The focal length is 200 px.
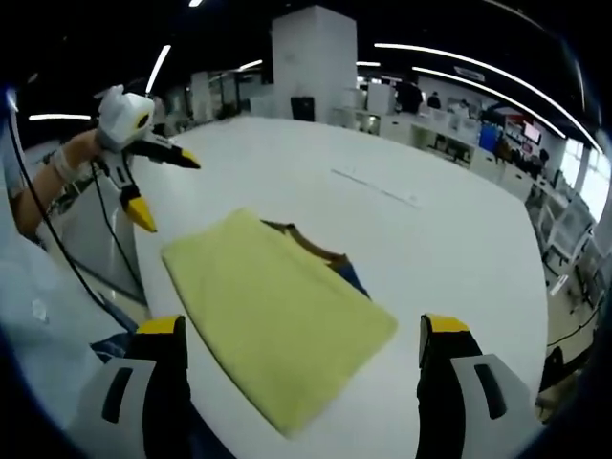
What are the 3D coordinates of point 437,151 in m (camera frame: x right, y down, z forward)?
(2.759, -1.607, 3.259)

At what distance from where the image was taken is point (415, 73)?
3.699 metres

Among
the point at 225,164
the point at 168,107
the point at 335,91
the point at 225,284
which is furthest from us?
the point at 168,107

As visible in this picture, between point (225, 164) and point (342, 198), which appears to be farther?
point (225, 164)

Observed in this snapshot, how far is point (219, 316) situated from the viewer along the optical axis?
0.232m

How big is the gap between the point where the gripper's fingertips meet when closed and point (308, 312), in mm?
125

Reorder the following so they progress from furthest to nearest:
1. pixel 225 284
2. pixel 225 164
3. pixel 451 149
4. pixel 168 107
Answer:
pixel 168 107, pixel 451 149, pixel 225 164, pixel 225 284

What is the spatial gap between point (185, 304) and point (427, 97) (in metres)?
6.404

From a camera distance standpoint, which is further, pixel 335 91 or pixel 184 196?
pixel 335 91

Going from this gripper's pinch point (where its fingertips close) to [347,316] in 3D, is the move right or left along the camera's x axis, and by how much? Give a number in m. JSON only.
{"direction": "right", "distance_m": 0.046}

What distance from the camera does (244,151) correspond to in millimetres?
788

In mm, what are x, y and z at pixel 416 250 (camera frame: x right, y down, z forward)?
(207, 37, 327)

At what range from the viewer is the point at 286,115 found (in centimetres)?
214.8

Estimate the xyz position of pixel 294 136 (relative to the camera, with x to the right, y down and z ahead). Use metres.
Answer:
(-0.045, -0.483, 0.968)

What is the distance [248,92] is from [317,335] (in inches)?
211.36

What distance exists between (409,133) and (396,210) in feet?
6.749

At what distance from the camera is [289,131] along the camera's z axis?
3.498 feet

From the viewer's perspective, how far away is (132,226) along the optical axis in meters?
0.400

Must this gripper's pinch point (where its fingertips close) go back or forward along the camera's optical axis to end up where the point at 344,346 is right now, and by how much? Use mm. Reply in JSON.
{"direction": "forward", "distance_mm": 77}

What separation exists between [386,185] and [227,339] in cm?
52.0

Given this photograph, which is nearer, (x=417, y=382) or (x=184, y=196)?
(x=417, y=382)

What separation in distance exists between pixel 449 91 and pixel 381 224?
6086mm

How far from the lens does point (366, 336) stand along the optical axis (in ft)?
0.700

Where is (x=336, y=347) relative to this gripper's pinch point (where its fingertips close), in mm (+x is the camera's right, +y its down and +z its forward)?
(27, 81, 77)

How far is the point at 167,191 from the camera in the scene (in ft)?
1.766

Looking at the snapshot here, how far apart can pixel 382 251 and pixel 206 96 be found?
5.965 m

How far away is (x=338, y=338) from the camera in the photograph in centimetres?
21.3
